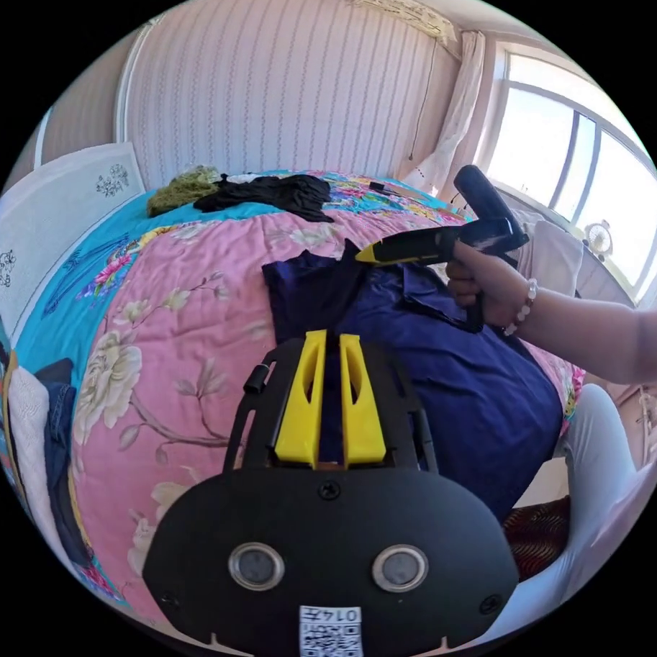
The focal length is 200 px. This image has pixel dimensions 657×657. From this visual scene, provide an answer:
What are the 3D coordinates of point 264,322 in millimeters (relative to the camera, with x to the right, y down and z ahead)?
(-96, -9, 295)

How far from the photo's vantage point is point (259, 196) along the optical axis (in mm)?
746

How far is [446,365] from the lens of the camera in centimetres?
28.2

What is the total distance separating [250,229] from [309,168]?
1.60 meters

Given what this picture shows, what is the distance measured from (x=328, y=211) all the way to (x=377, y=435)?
788 mm

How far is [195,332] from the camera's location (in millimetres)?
276

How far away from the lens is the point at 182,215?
2.083 feet

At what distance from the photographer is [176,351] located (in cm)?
25.0

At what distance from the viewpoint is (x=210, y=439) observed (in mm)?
177

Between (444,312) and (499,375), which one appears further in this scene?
(444,312)

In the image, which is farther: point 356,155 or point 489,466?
point 356,155

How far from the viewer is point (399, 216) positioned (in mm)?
806

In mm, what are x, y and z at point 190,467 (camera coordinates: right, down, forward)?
(-144, 140, 150)

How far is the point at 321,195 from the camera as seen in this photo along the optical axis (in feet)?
2.85

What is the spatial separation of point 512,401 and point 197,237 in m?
0.82

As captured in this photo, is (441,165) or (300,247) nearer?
(300,247)

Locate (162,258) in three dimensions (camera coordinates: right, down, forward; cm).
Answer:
(-42.8, -18.0, 40.4)

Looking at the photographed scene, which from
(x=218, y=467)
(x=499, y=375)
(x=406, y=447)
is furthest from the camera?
(x=499, y=375)

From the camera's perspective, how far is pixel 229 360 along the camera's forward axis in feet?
0.81

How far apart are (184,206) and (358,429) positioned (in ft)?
3.81

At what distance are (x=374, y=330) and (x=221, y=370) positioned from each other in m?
0.23

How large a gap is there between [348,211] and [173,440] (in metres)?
0.85

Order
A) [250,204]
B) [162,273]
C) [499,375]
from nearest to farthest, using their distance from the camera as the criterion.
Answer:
[499,375]
[162,273]
[250,204]
